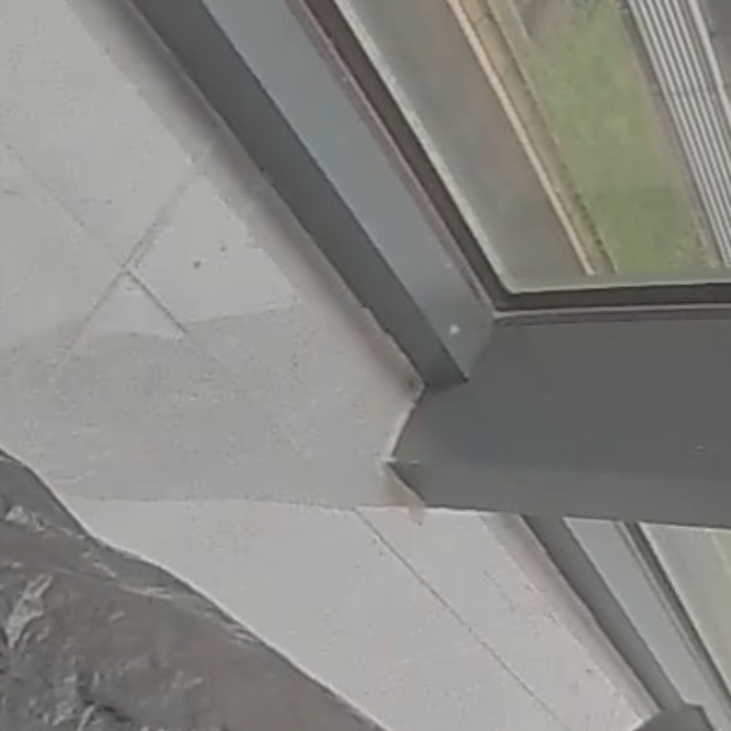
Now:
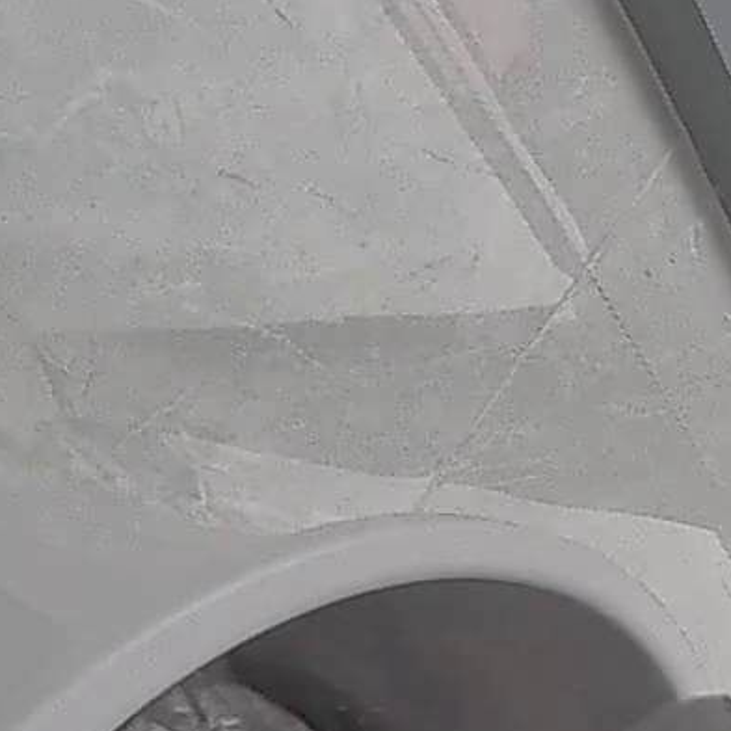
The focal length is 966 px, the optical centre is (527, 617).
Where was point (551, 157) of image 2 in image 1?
[75, 167]
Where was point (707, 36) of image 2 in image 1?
[221, 32]
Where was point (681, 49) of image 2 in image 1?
[202, 47]
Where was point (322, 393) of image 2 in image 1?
out of view
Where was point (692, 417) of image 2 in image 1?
[270, 397]
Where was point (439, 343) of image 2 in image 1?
out of view
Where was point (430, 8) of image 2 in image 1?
out of view
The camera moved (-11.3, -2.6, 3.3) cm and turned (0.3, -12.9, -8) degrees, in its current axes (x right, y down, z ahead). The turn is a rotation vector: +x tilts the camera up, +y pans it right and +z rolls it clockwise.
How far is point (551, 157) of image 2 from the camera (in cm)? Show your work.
Match in image 1: (75, 167)
Lens distortion: too large to triangulate
Estimated depth ≈ 47.7 cm
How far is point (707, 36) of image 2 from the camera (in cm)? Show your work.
Match in image 1: (221, 32)
Lens distortion: too large to triangulate
Estimated depth ≈ 47.6 cm
